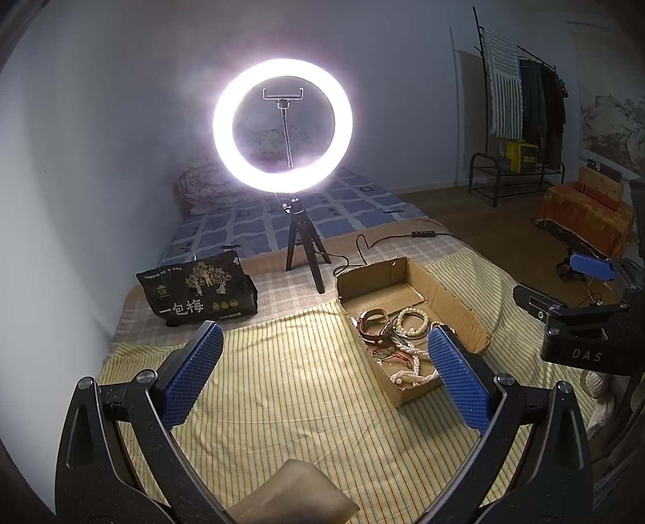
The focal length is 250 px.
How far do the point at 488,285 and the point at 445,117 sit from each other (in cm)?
191.7

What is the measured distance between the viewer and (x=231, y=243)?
2.690 ft

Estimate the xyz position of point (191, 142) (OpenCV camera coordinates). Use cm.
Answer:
(-85.9, -73.0, 134.5)

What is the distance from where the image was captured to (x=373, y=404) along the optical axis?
0.989 ft

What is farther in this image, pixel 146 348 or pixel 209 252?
pixel 209 252

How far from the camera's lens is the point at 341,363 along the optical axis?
0.373 meters

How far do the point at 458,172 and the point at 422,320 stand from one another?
214.4 centimetres

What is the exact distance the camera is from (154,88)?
31.55 inches

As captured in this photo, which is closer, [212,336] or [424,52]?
[212,336]

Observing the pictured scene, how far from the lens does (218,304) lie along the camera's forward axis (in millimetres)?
465

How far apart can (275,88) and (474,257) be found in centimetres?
58.7

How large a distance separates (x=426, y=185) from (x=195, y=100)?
1.977 meters

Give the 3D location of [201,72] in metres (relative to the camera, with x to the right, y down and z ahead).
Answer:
(-0.787, -1.176, 1.148)

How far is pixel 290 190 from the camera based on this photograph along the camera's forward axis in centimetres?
47.1

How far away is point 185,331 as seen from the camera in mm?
459

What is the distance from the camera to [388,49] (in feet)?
4.478

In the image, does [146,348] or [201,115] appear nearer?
[146,348]

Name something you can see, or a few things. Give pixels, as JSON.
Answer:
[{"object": "shallow cardboard box", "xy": [445, 288]}]
